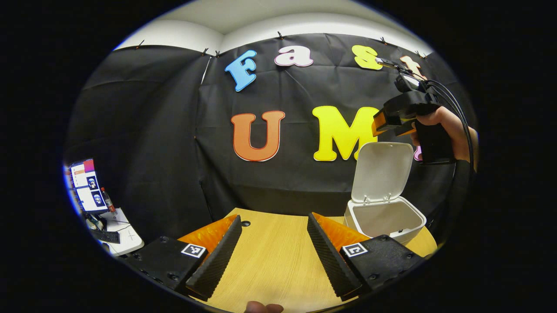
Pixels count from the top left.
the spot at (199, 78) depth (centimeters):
69.3
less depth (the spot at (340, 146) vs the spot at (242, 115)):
spot at (340, 146)
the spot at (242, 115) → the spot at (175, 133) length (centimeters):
40.1
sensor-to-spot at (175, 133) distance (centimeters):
61.2
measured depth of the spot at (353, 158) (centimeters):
58.7
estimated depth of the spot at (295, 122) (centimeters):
63.7
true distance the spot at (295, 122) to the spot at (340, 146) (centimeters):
24.5
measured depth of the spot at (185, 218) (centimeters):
63.3
